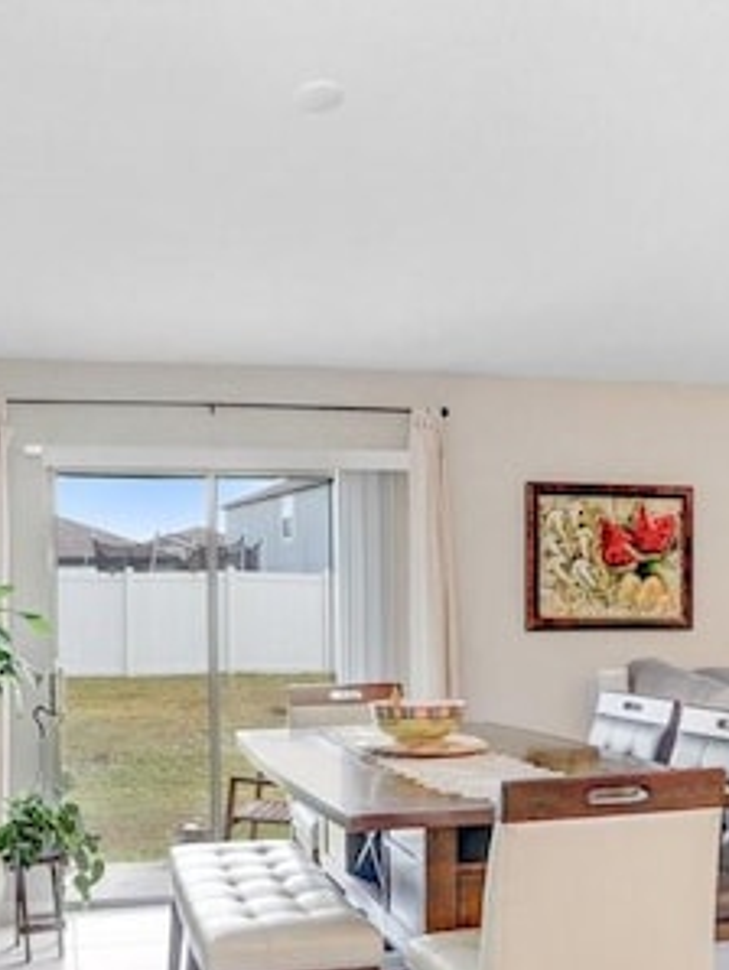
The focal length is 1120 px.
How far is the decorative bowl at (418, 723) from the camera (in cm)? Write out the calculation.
Edge pixels: (375, 722), (462, 722)
True span ≈ 23.9 cm
Span in pixels = 462 − 375 = 87 px
Distance from the camera = focal length × true span ÷ span in pixels = 1120 × 23.9 ÷ 87 = 307.7 cm
